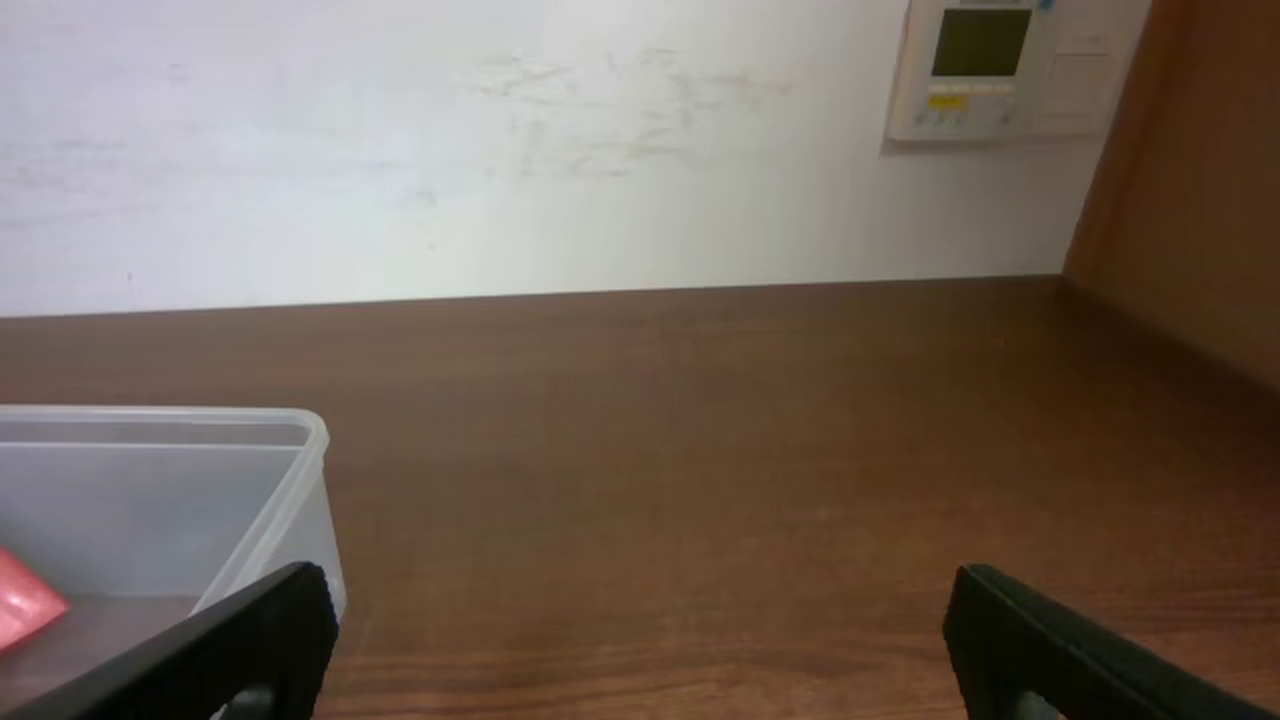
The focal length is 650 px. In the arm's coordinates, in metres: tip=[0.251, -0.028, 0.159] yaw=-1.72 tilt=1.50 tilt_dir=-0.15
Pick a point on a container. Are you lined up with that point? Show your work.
Container: pixel (167, 501)
Spot straight below the gripper: below the image
Gap right in the image ≈ -0.202 m
Gap up in the image ≈ 0.149 m
Image right, in the arm's axes = (cos(yaw), sin(yaw)) = (cos(-1.72), sin(-1.72)) = (-0.149, -0.989)
Image up, in the arm's axes = (-sin(yaw), cos(yaw)) = (0.989, -0.149)
Move = gap right × image right + gap up × image up = -0.202 × (-0.149, -0.989) + 0.149 × (0.989, -0.149) = (0.177, 0.178) m
Goal = tip + move = (0.251, -0.028) + (0.177, 0.178) = (0.428, 0.150) m
Length of the move = √(0.177² + 0.178²) = 0.251 m
Lined up (within 0.02 m)? 0.251 ≥ 0.02, so no
